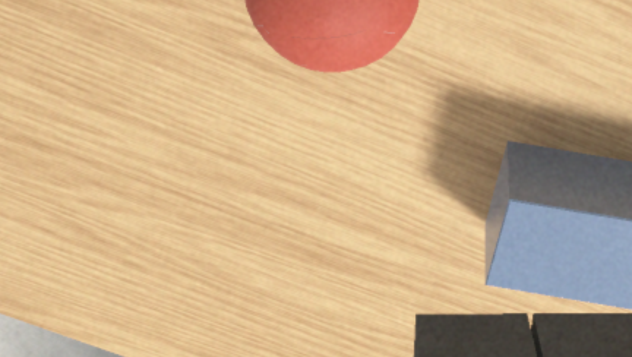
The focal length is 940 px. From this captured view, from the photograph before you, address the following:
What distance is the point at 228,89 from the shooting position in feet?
0.90

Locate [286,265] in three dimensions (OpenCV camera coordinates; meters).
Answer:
(-0.010, 0.029, 0.311)

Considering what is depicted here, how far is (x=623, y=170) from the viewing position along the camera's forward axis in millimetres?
264

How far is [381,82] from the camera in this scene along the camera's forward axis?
0.871 feet

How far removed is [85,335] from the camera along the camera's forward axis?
1.132ft

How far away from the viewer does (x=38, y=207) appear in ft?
1.02

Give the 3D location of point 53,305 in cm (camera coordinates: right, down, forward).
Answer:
(-9.3, 4.5, 33.8)

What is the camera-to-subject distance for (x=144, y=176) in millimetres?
298

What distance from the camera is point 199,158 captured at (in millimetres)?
291

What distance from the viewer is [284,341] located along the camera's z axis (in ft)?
1.09

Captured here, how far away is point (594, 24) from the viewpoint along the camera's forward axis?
24.6 centimetres
